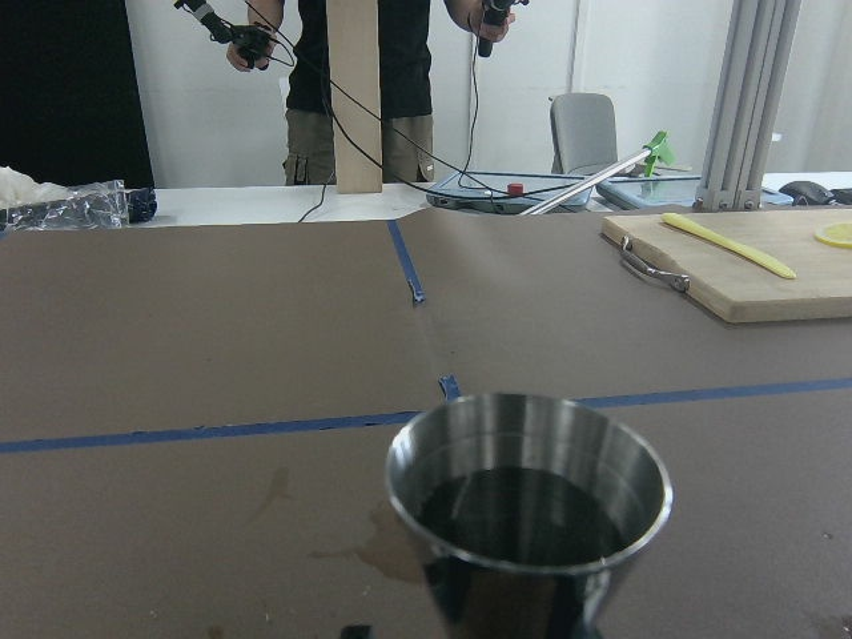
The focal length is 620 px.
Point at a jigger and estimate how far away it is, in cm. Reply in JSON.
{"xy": [527, 498], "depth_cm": 13.4}
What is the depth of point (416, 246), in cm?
60.3
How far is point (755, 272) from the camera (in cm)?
49.1
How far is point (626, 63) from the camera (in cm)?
255.6
